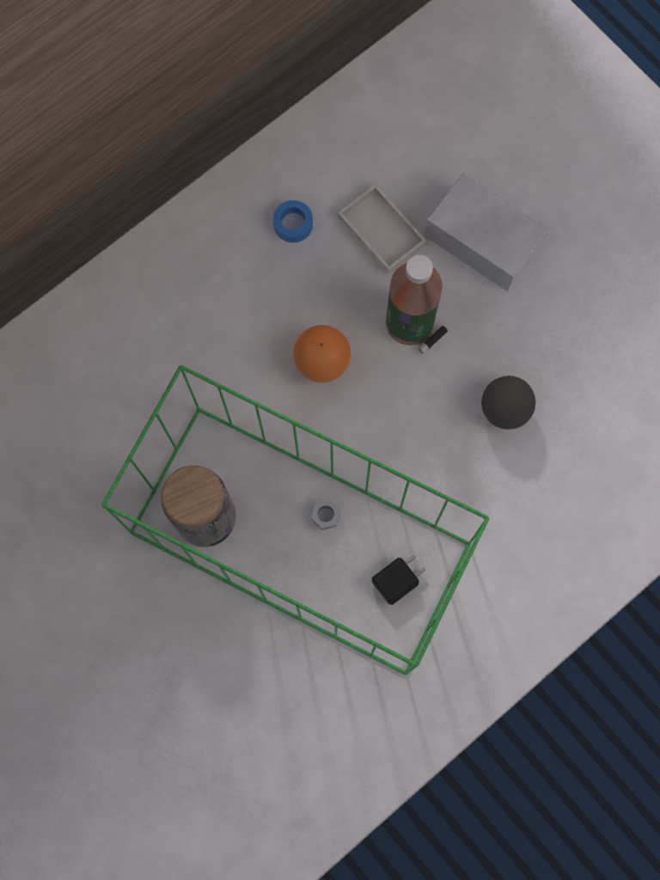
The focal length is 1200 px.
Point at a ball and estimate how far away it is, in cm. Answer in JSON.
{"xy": [508, 402], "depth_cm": 145.1}
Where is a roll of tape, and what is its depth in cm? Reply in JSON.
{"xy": [289, 210], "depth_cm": 157.0}
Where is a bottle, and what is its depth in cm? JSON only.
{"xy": [413, 301], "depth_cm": 139.8}
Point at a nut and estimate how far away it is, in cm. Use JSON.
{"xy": [321, 506], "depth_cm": 147.1}
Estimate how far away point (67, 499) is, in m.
1.492
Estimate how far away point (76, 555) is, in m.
1.475
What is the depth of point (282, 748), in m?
1.420
